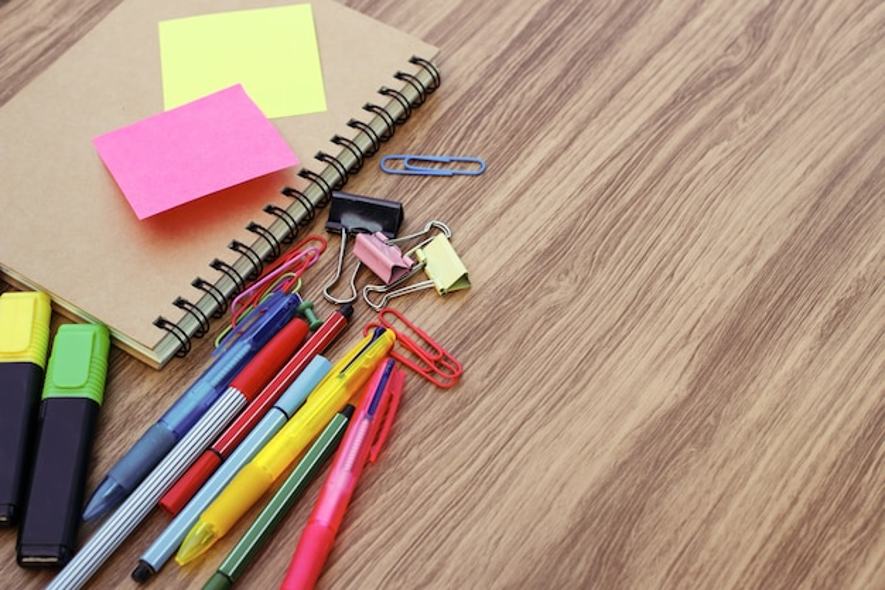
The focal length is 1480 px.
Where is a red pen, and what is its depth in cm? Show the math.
Position in the image: (253, 412)
Edges: (166, 510), (349, 306)
Apparent span = sqrt((349 - 166)^2 + (510 - 306)^2) = 274 px
True span: about 10.8 cm
Distance = focal length * true span / apparent span = 1480 * 10.8 / 274 = 58.3 cm
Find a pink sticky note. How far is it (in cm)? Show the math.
Position in the image: (192, 152)
Edges: (109, 170), (277, 132)
Apparent span = sqrt((277 - 109)^2 + (170 - 132)^2) = 172 px
True span: about 7.4 cm
Distance = focal length * true span / apparent span = 1480 * 7.4 / 172 = 63.7 cm
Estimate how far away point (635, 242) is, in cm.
63.9
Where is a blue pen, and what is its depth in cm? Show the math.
Position in the image: (191, 405)
Edges: (86, 518), (293, 295)
Apparent span = sqrt((293 - 86)^2 + (518 - 295)^2) = 304 px
True span: about 12.0 cm
Distance = focal length * true span / apparent span = 1480 * 12.0 / 304 = 58.4 cm
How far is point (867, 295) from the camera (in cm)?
62.7
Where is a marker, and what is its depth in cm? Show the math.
Position in the image: (64, 443)
Edges: (41, 565), (86, 324)
Apparent span = sqrt((86 - 41)^2 + (565 - 324)^2) = 245 px
True span: about 9.4 cm
Distance = focal length * true span / apparent span = 1480 * 9.4 / 245 = 56.8 cm
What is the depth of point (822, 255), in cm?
63.7
